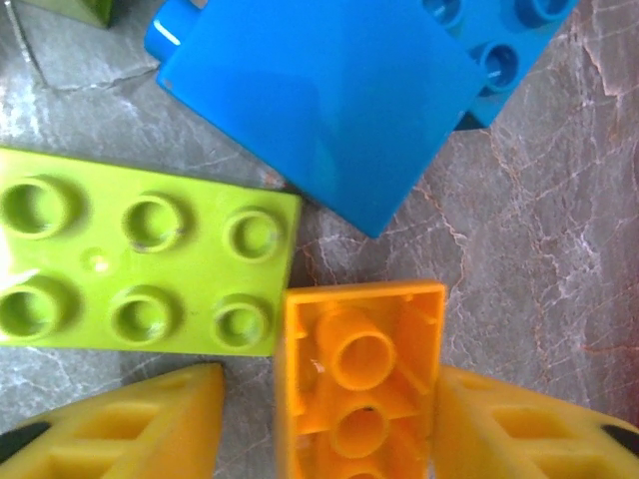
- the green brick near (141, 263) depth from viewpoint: 6.5 cm
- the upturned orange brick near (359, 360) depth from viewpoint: 8.0 cm
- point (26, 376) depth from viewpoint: 8.1 cm
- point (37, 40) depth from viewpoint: 7.0 cm
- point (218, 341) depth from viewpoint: 7.0 cm
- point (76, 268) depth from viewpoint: 6.2 cm
